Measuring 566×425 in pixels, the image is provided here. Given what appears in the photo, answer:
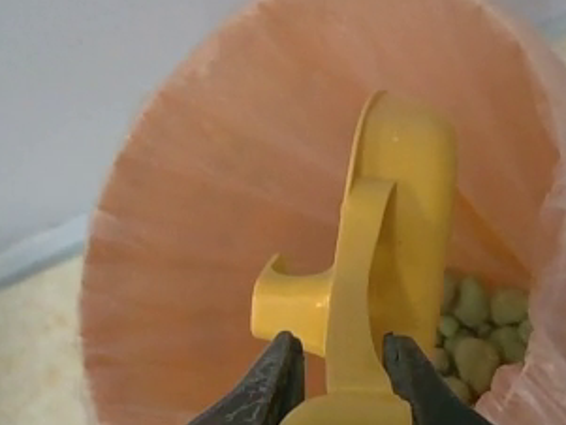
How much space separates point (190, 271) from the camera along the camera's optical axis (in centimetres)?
38.2

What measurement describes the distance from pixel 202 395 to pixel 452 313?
18.5cm

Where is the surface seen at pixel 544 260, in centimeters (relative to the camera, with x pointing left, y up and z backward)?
(-8.4, -1.5, -22.9)

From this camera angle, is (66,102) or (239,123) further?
(66,102)

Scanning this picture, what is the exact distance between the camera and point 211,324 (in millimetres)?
385

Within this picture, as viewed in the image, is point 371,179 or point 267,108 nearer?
point 371,179

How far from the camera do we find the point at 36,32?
531mm

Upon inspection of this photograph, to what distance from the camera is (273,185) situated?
0.39 meters

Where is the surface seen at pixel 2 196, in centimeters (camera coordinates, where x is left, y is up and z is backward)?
(26.2, 1.4, -73.0)

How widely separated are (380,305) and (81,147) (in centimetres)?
51.4

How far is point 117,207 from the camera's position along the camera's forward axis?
14.38 inches

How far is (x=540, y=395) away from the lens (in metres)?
0.21

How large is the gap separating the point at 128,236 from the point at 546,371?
8.71 inches

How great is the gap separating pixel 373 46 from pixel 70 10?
0.26 metres

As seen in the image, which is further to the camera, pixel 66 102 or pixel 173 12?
pixel 66 102

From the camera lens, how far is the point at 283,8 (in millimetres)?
337

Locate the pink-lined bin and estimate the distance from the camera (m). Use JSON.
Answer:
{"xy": [219, 147], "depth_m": 0.376}

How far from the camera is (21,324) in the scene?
2.633 ft

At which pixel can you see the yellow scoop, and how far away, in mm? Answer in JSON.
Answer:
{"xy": [388, 204], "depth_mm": 197}
